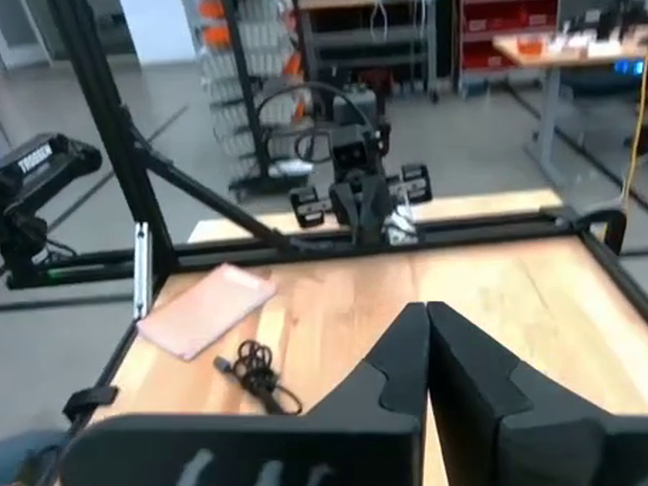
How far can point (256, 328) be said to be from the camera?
0.685 meters

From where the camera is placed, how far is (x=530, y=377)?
6.5 cm

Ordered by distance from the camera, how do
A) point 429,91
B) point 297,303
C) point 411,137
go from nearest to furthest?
1. point 297,303
2. point 411,137
3. point 429,91

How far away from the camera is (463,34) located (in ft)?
12.461

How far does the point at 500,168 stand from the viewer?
283.3 centimetres

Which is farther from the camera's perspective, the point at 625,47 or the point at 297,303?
the point at 625,47

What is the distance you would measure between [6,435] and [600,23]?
3113mm

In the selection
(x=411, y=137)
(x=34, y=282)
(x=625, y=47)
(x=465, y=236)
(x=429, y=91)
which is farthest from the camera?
(x=429, y=91)

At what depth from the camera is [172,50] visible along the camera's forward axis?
5.110 metres

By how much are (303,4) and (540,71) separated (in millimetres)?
2442

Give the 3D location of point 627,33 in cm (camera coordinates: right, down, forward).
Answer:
(161.7, -112.3, 226.0)

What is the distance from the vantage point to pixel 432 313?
0.096 metres

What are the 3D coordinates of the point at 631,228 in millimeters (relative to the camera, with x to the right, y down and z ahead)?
(1499, -72, 2077)

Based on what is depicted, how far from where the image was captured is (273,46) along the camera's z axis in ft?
8.313

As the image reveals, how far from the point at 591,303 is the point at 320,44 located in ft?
11.920

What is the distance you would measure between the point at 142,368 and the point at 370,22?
3734 millimetres

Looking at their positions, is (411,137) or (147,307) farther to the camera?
(411,137)

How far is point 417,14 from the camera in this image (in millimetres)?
3708

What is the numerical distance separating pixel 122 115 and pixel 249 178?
217.0cm

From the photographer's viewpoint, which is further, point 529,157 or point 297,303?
point 529,157

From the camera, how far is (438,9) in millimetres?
3813

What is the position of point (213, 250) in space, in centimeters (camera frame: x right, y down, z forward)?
(-19.5, 1.4, 85.7)

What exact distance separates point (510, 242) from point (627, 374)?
30.6 centimetres
